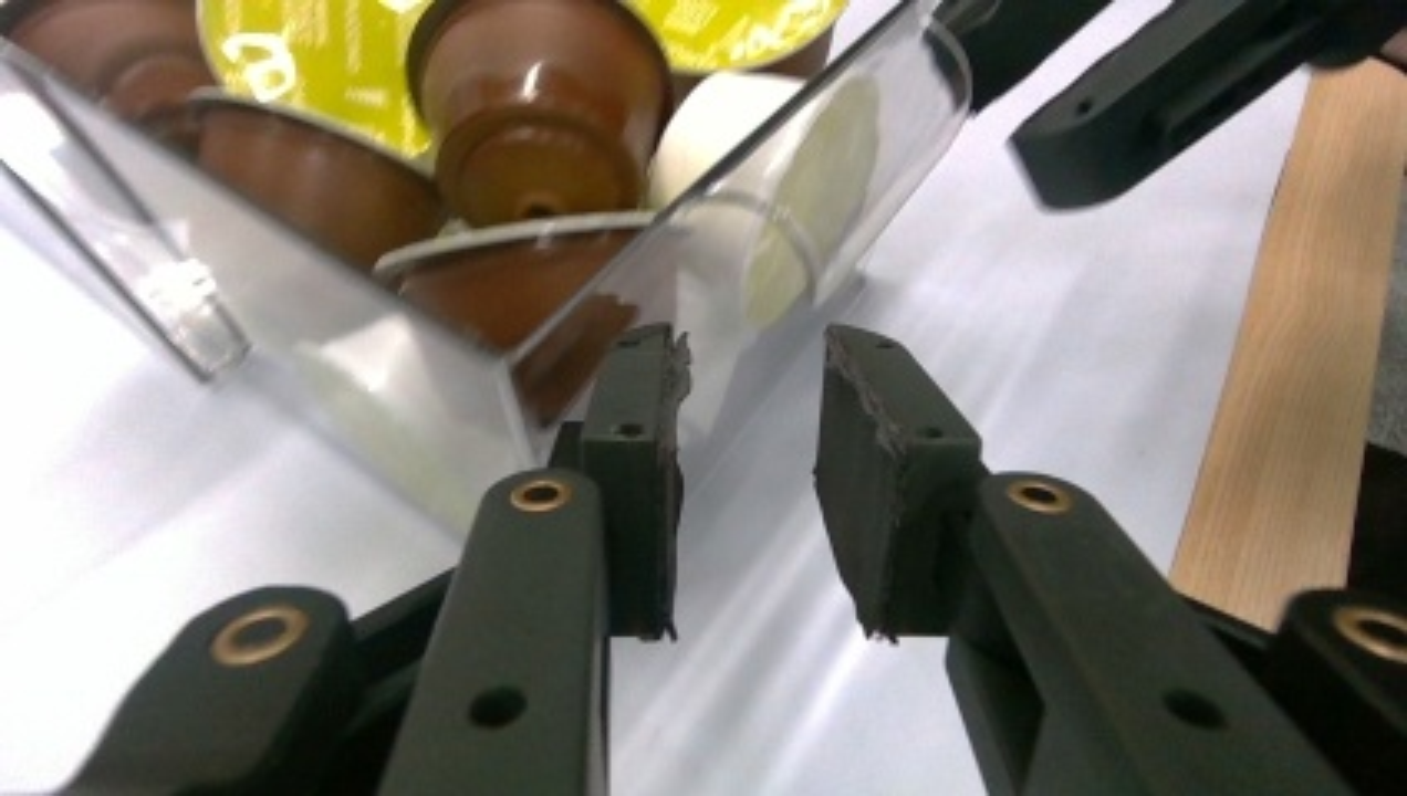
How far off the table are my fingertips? The drop is 66 mm.
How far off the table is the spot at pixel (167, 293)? Its height is 32 mm.
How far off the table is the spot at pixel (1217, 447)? Its height is 0 mm.
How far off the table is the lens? It's 159 mm up.
